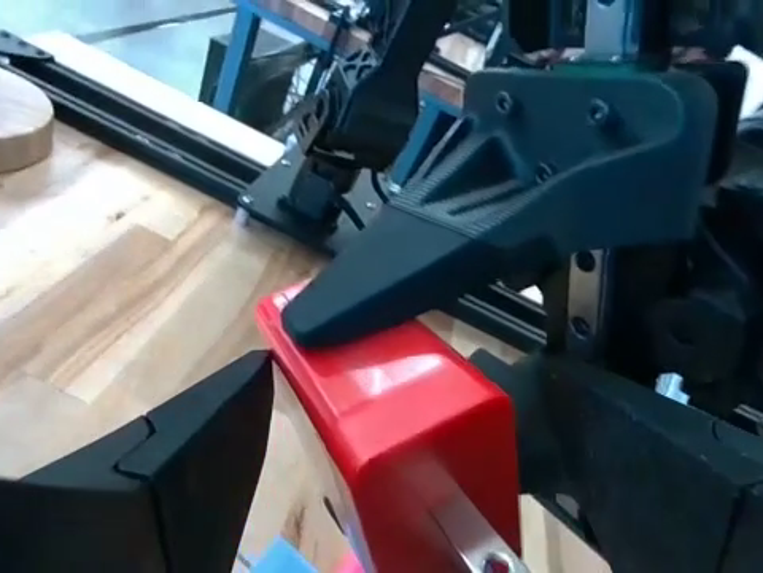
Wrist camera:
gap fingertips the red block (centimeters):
3.3
